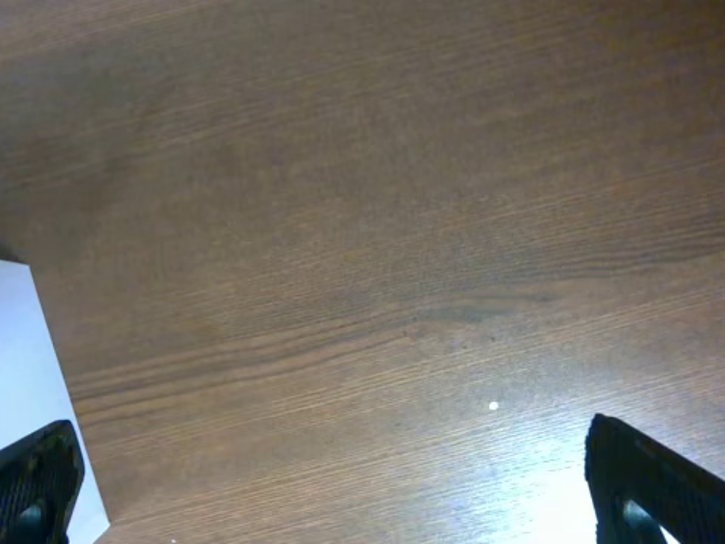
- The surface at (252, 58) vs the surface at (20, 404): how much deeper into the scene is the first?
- The offset in depth of the surface at (252, 58) relative to the surface at (20, 404) is 8.8 centimetres.
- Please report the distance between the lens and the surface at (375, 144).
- In camera coordinates, the surface at (375, 144) has a depth of 35.3 centimetres.
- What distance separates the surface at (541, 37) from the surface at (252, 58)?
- The 3D distance between the surface at (541, 37) and the surface at (252, 58) comes to 21.3 centimetres.
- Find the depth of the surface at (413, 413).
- The depth at the surface at (413, 413) is 33.8 centimetres.
